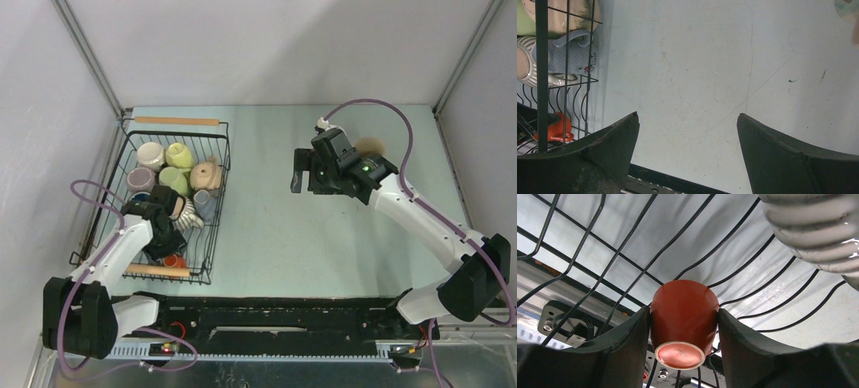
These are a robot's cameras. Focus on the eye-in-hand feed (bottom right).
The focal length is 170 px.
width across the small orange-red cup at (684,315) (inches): 1.9
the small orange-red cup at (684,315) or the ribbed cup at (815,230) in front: ribbed cup
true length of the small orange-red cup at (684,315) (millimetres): 70
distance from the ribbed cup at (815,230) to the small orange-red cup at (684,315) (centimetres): 8.4
